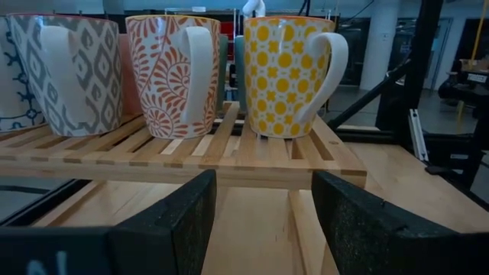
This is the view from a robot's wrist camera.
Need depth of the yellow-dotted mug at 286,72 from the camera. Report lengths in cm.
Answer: 20.8
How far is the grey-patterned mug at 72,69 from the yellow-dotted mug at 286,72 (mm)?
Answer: 178
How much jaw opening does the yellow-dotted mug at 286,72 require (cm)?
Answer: 9.0
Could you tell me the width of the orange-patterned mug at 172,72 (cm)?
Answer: 7.3
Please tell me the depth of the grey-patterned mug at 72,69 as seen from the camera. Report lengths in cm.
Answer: 20.2
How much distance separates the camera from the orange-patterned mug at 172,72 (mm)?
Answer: 206
